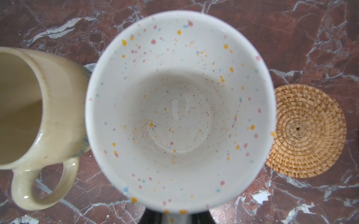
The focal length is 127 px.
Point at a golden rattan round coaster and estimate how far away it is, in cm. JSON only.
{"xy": [306, 131], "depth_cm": 15.4}
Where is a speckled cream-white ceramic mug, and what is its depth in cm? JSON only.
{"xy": [178, 108], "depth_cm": 13.5}
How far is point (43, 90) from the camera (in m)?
0.089
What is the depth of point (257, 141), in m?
0.063
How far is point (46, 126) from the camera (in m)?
0.090
